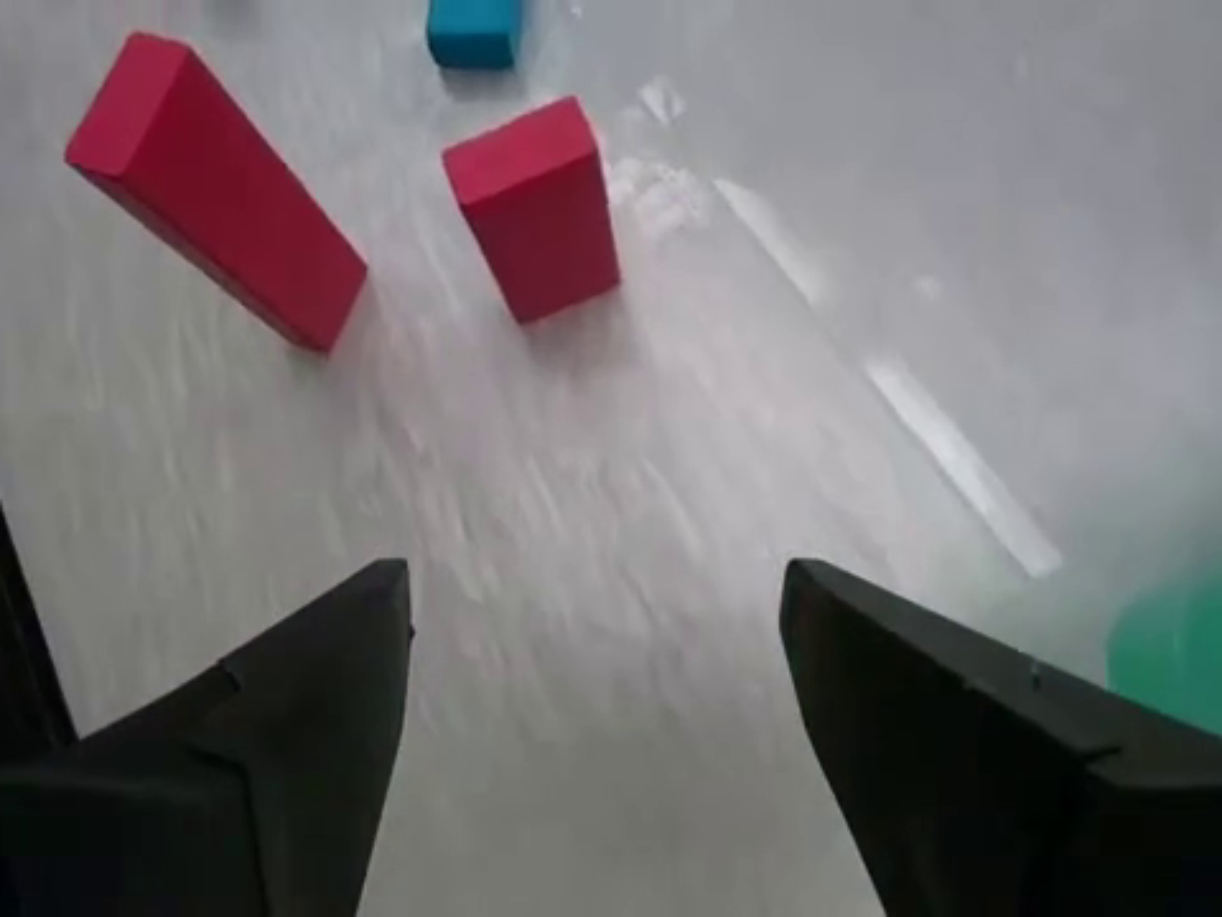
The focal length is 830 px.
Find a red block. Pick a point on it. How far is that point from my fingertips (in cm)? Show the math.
Where the fingertips would meet: pixel (608, 601), depth ≈ 10.9 cm
Red block: pixel (169, 149), depth ≈ 15.5 cm
Ahead = object depth - fingertip depth = 15.5 - 10.9 = 4.6 cm
Right of the fingertips ≈ -7.9 cm
Down from the fingertips ≈ -7.8 cm
Distance = sqrt(ahead^2 + right^2 + down^2) = sqrt(4.6^2 + (-7.9)^2 + (-7.8)^2) = 12.0 cm
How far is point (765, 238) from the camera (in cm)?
22.0
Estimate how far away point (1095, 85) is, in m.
0.21
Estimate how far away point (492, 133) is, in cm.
17.1
